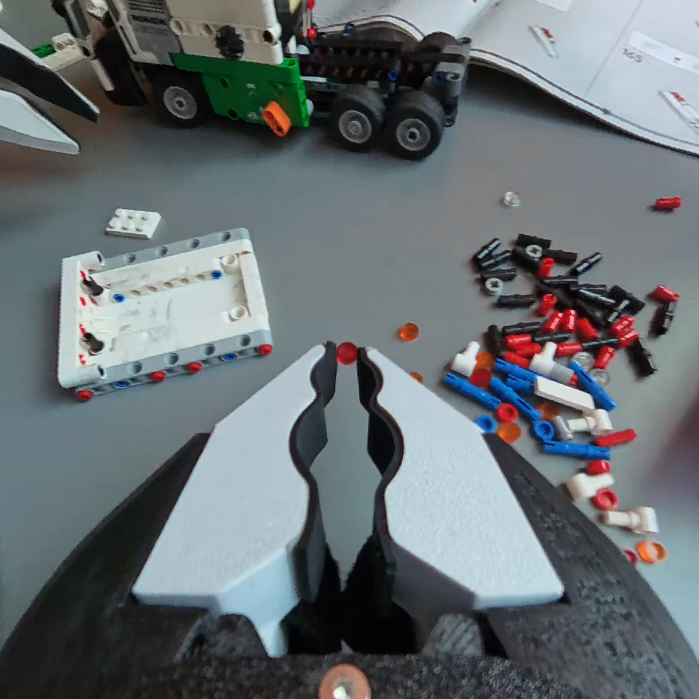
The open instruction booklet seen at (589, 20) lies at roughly 0.291 m from the camera.
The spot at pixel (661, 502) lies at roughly 0.152 m from the camera.
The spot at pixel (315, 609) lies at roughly 0.140 m from the camera.
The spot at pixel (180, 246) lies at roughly 0.224 m from the camera.
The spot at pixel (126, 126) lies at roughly 0.290 m from the camera.
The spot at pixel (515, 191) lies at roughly 0.240 m from the camera.
